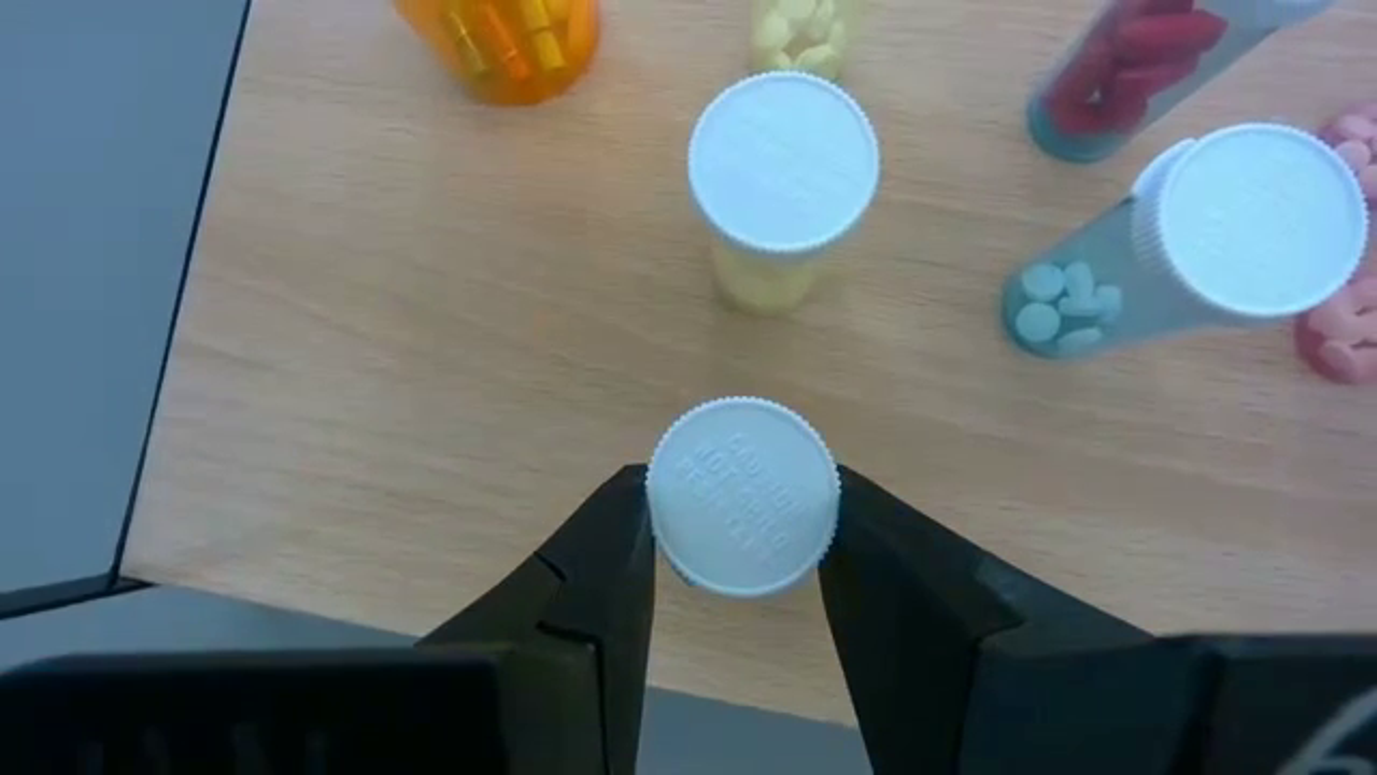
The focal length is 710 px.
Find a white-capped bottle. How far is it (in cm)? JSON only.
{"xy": [741, 494], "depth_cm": 9.4}
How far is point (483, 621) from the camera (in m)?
0.063
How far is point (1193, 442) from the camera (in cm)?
15.0
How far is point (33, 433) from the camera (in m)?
0.219
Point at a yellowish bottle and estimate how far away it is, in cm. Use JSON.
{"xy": [784, 184], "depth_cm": 9.7}
